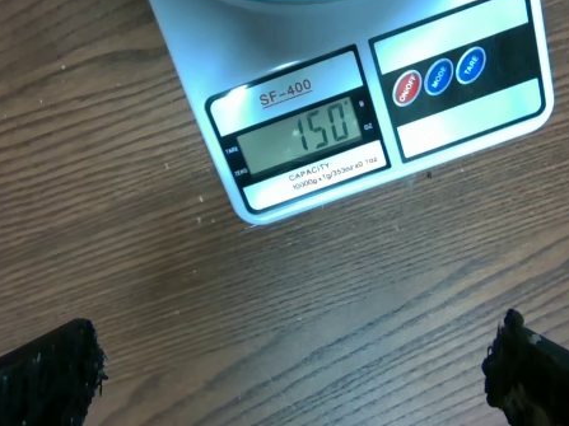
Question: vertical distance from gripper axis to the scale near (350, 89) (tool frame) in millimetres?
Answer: Up: 36 millimeters

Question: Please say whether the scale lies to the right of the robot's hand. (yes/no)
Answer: Yes

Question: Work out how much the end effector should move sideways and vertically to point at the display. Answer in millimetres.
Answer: Right: 8 millimeters, up: 20 millimeters

